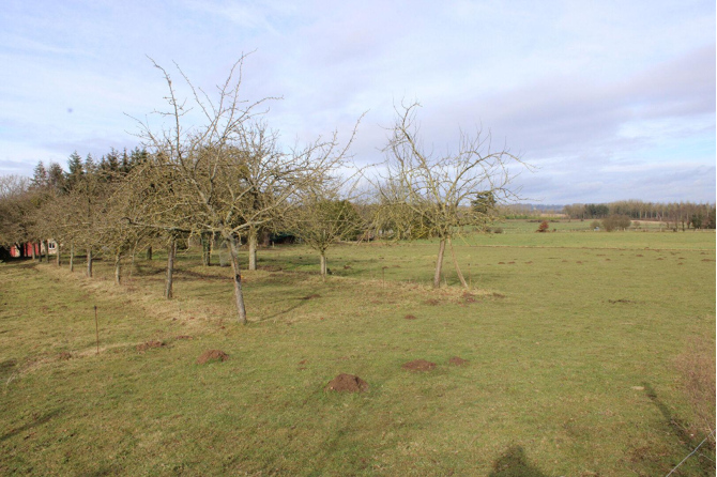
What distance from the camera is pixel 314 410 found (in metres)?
5.81

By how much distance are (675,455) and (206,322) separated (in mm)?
10456

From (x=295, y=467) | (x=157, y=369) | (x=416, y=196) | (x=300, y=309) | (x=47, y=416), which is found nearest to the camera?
(x=295, y=467)

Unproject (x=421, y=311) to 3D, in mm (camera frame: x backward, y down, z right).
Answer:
(-13023, 2383, 2035)

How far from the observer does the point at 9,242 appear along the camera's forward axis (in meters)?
31.7

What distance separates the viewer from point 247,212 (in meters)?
12.7

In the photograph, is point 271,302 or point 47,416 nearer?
point 47,416

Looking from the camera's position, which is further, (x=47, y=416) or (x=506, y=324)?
(x=506, y=324)

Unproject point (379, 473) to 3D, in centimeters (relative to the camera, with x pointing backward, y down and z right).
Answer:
(-428, 251, 22)

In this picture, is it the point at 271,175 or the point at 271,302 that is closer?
the point at 271,175

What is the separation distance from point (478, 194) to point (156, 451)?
45.9ft

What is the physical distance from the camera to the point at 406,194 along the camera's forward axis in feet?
54.2

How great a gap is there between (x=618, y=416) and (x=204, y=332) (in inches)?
352

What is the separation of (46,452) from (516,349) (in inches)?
326

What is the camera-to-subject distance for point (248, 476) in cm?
421

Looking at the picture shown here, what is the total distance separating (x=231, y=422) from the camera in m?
5.41

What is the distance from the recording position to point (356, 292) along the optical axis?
16.7 metres

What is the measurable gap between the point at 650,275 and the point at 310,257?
26.9m

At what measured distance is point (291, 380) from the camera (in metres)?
6.96

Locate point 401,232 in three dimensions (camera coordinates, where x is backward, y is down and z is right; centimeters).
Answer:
(-1678, -25, 182)

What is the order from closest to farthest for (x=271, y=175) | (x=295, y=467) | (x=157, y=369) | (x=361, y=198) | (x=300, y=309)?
(x=295, y=467)
(x=157, y=369)
(x=271, y=175)
(x=300, y=309)
(x=361, y=198)

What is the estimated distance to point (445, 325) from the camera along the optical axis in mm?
11125

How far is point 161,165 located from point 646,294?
61.6 ft
